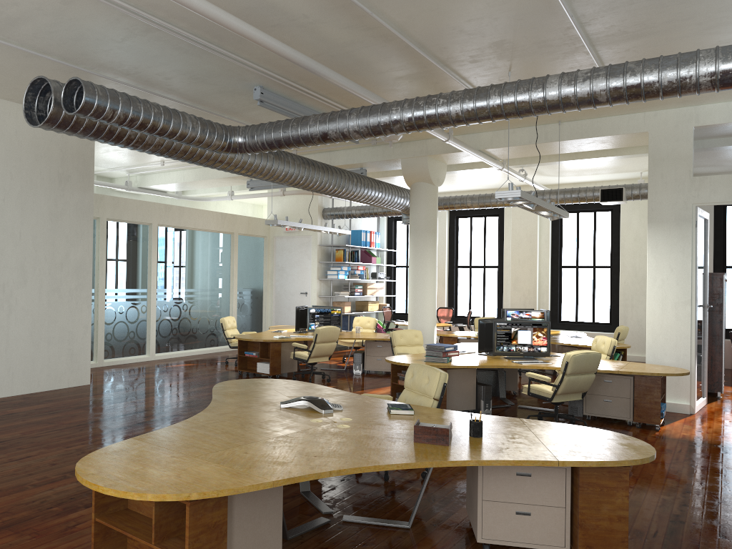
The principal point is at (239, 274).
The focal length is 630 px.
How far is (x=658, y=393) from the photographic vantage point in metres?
7.98

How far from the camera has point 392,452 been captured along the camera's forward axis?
402 cm

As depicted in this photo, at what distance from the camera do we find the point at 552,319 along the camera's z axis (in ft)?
54.9

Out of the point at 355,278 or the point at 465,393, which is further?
the point at 355,278

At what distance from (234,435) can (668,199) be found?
27.3 ft

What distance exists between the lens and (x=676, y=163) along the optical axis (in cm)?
925

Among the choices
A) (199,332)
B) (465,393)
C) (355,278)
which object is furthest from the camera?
(355,278)

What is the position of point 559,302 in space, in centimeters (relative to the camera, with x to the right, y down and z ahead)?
(845, 75, 1674)

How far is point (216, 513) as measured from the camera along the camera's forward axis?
132 inches

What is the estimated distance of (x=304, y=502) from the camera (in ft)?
17.0

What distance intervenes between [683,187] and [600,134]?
140 centimetres

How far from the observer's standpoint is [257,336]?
1216 cm

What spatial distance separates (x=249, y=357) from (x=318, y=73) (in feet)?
22.1

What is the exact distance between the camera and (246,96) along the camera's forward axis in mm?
9039

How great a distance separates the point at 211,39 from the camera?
693 cm

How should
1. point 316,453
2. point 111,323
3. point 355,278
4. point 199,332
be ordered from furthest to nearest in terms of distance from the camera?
1. point 355,278
2. point 199,332
3. point 111,323
4. point 316,453

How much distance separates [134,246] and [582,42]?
9.30m

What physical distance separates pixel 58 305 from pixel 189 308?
5.21 meters

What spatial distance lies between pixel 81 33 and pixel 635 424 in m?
8.41

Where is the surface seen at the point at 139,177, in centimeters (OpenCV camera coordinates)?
(-256, -247, 1618)

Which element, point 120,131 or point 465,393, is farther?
point 465,393

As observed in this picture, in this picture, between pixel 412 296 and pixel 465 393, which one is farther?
pixel 412 296

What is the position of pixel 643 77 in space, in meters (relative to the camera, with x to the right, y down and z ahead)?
(3.30, -1.61, 5.18)
